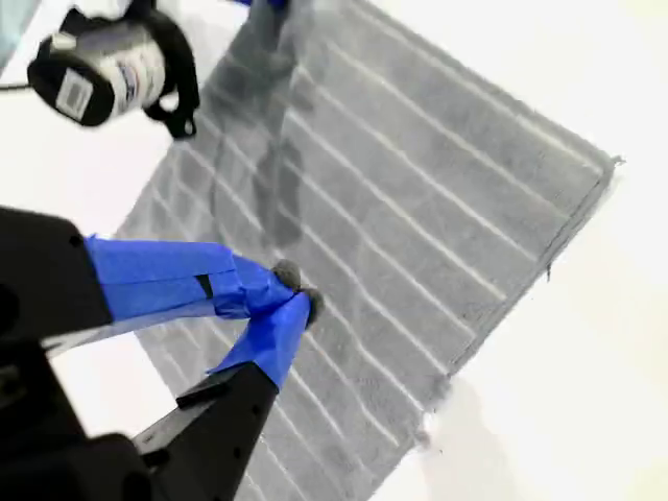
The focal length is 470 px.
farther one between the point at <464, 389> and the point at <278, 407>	The point at <278, 407>.
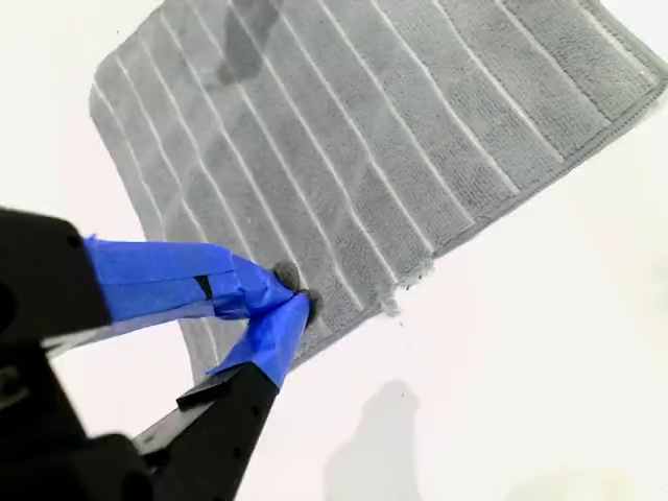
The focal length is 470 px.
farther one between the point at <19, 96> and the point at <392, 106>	The point at <19, 96>.
